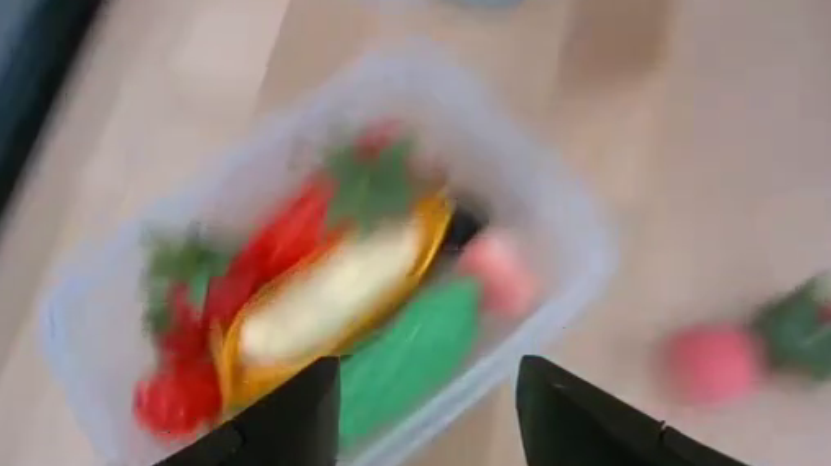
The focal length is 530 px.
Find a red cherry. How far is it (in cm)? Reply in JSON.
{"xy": [177, 399], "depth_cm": 17.3}
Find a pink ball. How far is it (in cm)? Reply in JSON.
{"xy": [712, 355], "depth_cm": 18.4}
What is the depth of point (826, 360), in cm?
18.4
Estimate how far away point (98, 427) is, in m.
0.213
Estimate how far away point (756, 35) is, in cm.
24.1
